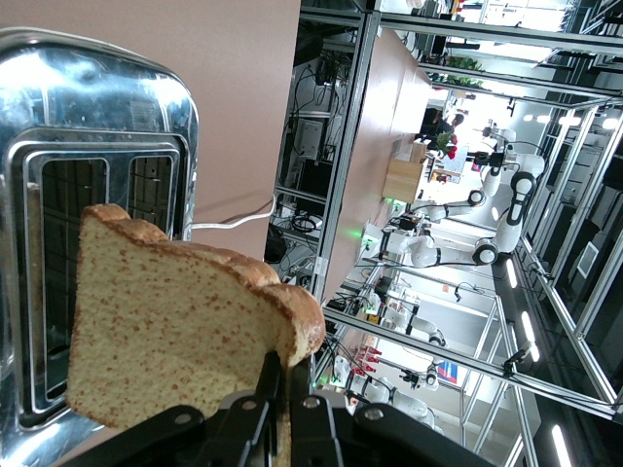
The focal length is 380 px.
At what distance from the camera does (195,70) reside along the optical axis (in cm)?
50.5

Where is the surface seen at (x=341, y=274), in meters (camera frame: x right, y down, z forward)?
(0.138, 0.200, 1.896)

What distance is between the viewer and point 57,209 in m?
0.207

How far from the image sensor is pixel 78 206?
21.0cm

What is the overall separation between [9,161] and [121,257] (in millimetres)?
59

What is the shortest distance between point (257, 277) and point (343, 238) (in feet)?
5.112

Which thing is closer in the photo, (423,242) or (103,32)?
(103,32)

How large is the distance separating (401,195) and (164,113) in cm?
231.8

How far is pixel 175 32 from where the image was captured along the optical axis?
45.5 cm

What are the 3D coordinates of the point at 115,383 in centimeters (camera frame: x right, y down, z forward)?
(-9.7, 7.3, 18.2)

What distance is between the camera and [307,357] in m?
0.148

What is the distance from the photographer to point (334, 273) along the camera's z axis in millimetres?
1750

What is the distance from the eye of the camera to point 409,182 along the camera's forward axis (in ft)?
7.868

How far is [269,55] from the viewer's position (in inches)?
26.15

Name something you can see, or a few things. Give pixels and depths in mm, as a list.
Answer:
- bread (175, 330): 165 mm

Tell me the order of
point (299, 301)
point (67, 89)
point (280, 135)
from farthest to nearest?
point (280, 135) > point (67, 89) > point (299, 301)

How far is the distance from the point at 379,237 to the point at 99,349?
6.678 feet

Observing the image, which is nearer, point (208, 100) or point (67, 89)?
point (67, 89)
